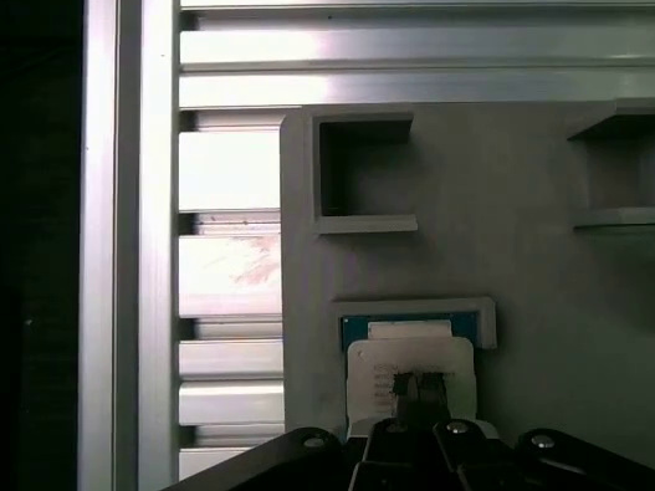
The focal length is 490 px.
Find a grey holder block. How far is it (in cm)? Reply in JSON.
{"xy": [651, 153], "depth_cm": 17.5}
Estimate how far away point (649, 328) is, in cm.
18.2
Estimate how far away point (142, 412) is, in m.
0.183
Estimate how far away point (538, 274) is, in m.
0.183
